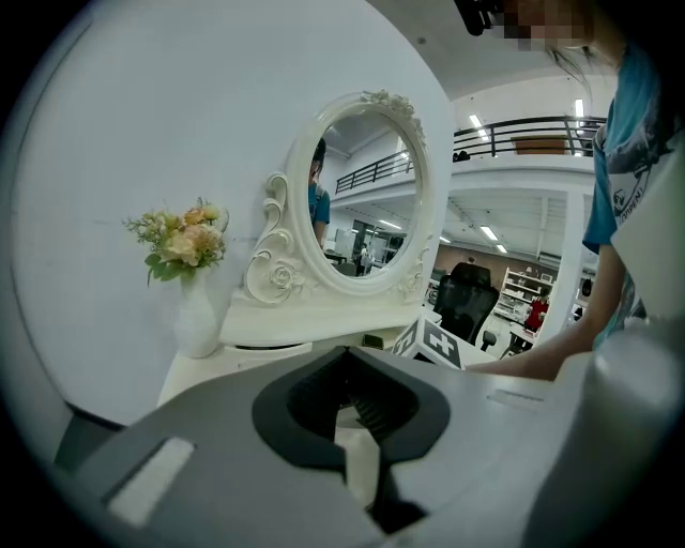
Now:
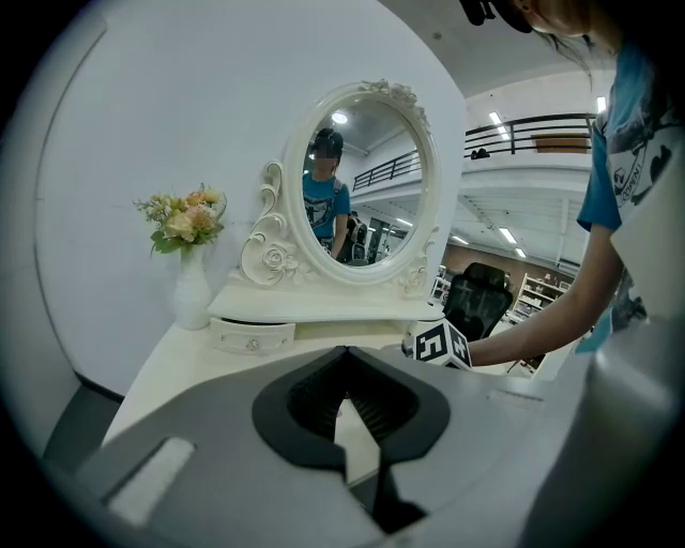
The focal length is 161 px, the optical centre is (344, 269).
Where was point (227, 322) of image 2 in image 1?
[241, 349]
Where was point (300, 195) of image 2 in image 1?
[306, 209]
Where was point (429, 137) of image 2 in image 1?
[424, 149]
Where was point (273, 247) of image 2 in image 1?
[280, 265]
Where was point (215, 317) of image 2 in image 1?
[228, 345]
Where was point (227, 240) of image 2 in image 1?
[229, 258]
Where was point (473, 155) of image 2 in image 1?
[454, 158]
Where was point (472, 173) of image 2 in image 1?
[454, 176]
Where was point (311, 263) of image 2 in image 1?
[318, 278]
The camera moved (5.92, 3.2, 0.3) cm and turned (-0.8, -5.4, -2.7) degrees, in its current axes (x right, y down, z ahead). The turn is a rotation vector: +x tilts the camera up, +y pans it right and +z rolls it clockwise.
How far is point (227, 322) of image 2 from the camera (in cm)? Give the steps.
In image 1: (241, 349)
Lens distortion: too large to triangulate
Depth ≈ 26.3 cm
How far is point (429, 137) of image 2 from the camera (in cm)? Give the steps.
In image 1: (424, 149)
Lens distortion: too large to triangulate
Depth ≈ 44.7 cm
